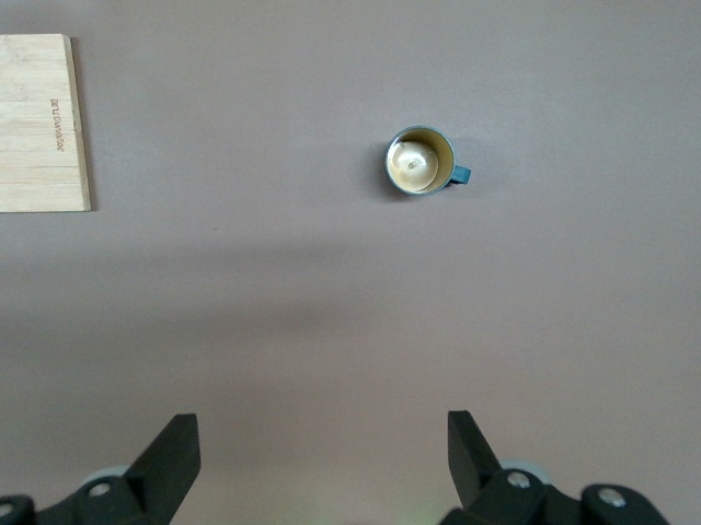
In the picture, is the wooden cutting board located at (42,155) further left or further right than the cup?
left

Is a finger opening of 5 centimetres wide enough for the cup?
no

